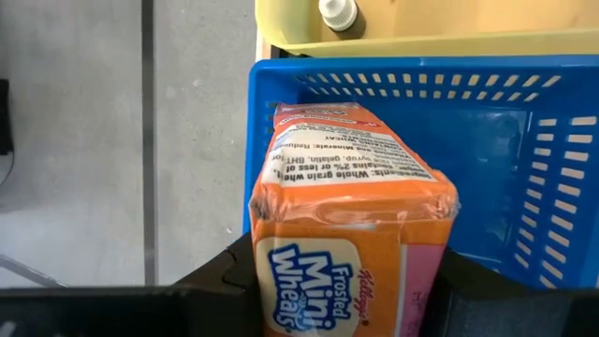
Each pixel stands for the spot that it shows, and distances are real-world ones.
What's the spatial distance between the spot at (x=560, y=145) and the spot at (x=33, y=67)? Round it.
=> 7 ft
Camera distance of the spot at (x=143, y=124)? Round it.
=> 5 ft
Out of the spot at (x=20, y=95) and the blue bin at (x=524, y=159), which one is the farther away?
=> The spot at (x=20, y=95)
camera to the spot at (x=122, y=78) distance pls
Round it.
=> 5 ft
How much distance separates the camera from the spot at (x=127, y=270)? Round it.
=> 5 ft
Given the spot at (x=33, y=67) and the spot at (x=194, y=123), return the one farther from the camera.
=> The spot at (x=33, y=67)
The blue bin at (x=524, y=159) to the spot at (x=127, y=270), how far? Round it.
=> 6 ft
